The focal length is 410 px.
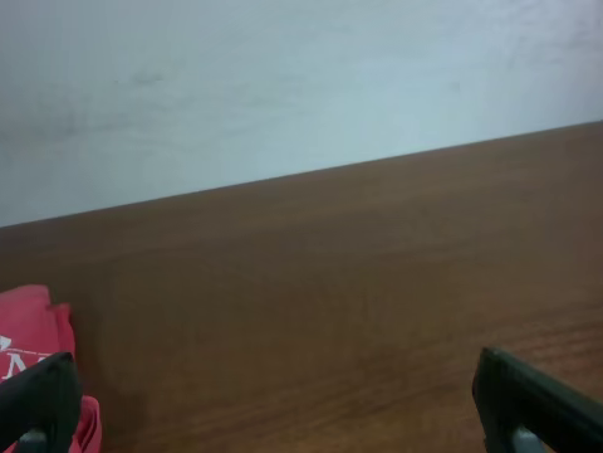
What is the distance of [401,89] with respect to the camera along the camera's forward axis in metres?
0.618

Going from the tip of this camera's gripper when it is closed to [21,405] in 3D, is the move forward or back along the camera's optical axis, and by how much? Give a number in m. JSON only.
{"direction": "back", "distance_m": 0.024}

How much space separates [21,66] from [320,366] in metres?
0.499

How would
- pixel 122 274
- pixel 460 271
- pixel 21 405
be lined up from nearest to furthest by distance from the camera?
pixel 21 405
pixel 460 271
pixel 122 274

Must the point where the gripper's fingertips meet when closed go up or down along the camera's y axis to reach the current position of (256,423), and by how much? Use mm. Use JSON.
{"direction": "down", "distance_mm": 99}

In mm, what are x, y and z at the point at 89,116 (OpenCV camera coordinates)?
(-282, -146, 527)

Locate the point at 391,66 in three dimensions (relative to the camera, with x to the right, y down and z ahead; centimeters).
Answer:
(12.9, -23.2, 59.7)

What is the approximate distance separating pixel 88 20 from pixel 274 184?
31.6 cm

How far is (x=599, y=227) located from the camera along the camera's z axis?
449mm

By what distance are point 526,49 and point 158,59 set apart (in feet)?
1.782

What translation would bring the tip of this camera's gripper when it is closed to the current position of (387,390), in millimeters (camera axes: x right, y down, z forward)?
(66, 81, 194)

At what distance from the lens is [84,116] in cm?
52.6

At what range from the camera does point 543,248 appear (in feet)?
1.388

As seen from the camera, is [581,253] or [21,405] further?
[581,253]

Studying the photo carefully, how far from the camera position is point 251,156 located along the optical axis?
610 mm

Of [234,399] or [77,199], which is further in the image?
[77,199]

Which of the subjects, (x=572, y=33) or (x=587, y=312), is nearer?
(x=587, y=312)

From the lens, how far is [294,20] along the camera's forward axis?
1.760ft

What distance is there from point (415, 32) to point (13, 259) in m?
0.612

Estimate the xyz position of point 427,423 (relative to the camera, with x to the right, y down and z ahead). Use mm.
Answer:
(81, 127, 265)

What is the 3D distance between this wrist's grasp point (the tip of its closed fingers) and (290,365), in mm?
231

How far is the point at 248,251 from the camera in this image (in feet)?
1.516

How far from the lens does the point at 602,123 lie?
72.2cm

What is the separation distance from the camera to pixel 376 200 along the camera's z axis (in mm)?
544

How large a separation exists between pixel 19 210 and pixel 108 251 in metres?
0.196

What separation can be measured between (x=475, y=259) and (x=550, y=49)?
0.437 metres

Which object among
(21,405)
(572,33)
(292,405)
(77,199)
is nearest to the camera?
(21,405)
